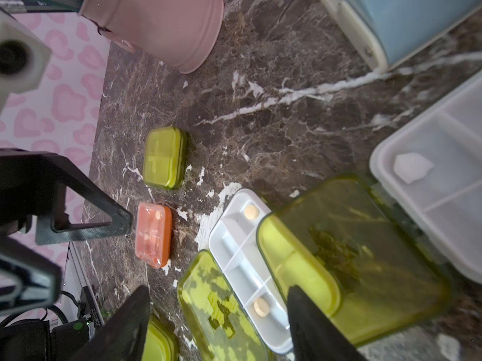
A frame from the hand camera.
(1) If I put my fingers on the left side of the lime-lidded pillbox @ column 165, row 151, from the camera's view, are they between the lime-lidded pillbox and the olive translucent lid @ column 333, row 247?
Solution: No
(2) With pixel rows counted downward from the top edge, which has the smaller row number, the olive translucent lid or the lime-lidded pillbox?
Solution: The lime-lidded pillbox
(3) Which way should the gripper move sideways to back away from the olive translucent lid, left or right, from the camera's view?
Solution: Left
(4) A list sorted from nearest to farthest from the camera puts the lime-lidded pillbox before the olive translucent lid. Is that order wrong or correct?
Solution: Wrong
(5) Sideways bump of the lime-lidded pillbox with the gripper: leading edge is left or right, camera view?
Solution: Left
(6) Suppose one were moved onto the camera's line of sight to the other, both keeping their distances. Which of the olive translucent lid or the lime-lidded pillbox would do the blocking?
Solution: The olive translucent lid
